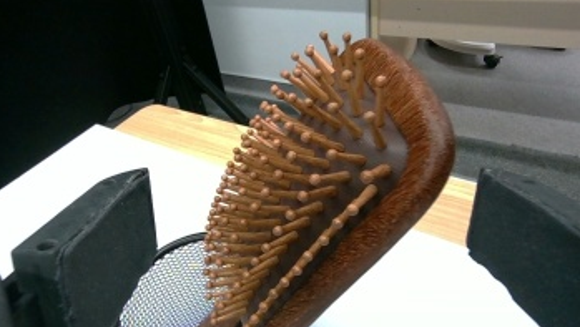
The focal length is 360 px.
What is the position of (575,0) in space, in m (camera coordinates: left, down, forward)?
(-0.771, -0.440, 0.988)

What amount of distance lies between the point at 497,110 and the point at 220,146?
1.300 meters

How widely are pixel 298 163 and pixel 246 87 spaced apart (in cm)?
171.1

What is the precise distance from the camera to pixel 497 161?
1201 millimetres

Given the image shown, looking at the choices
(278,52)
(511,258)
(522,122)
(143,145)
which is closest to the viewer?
(511,258)

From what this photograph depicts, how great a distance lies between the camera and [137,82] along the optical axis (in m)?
1.482

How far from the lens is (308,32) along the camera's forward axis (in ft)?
4.616

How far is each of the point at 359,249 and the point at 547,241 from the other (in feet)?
0.152

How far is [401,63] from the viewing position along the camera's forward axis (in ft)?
0.364

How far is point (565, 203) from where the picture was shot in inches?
2.97

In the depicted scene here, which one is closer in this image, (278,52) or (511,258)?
(511,258)

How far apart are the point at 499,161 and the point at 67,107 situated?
1521 millimetres

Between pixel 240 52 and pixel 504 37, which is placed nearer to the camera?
pixel 504 37

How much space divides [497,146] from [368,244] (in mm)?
1341

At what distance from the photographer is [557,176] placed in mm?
1126

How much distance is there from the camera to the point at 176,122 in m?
0.539

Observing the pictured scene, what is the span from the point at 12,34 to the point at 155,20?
1.452ft

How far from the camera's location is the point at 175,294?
208 mm

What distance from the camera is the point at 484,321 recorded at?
25.0 cm

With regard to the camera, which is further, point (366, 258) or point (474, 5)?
point (474, 5)

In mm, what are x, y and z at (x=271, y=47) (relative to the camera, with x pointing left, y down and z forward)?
(79, -498, 1540)

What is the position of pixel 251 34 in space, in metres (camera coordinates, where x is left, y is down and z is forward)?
(0.165, -0.559, 1.545)

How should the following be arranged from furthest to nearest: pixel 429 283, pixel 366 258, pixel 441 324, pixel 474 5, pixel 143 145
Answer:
pixel 474 5
pixel 143 145
pixel 429 283
pixel 441 324
pixel 366 258
